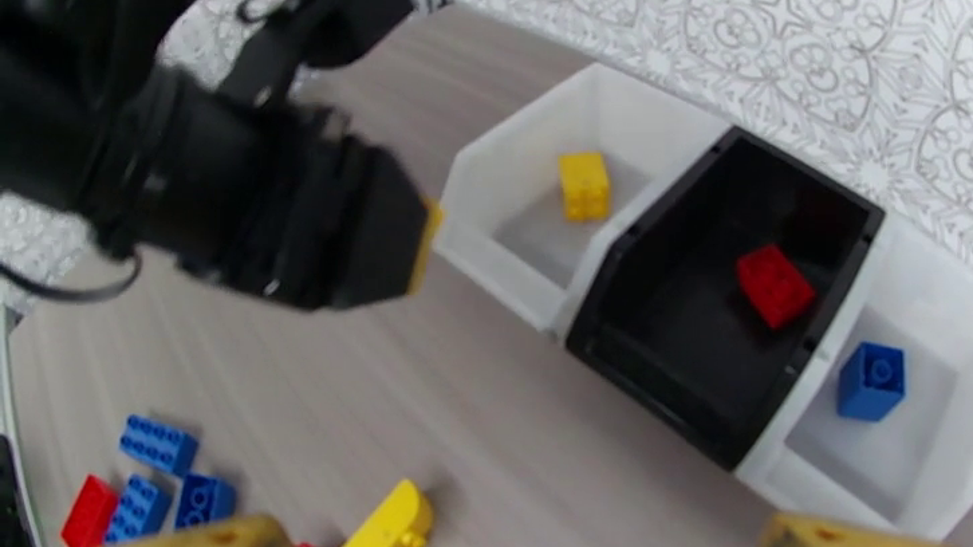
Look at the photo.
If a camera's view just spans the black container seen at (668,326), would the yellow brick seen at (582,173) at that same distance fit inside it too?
Yes
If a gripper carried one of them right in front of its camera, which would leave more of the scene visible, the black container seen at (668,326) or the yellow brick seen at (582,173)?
The yellow brick
